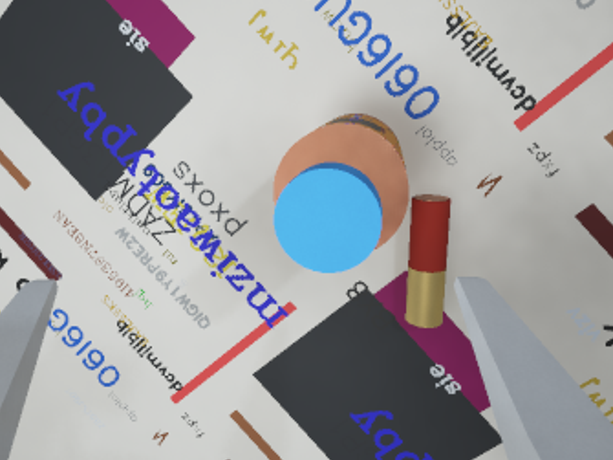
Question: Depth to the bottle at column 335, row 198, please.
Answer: About 14.6 cm.

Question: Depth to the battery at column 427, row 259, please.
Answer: Somewhere near 26.5 cm.

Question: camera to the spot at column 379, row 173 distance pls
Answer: I'd estimate 16.7 cm.

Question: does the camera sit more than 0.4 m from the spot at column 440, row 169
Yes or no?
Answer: no

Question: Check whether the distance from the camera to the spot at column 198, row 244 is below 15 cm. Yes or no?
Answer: no

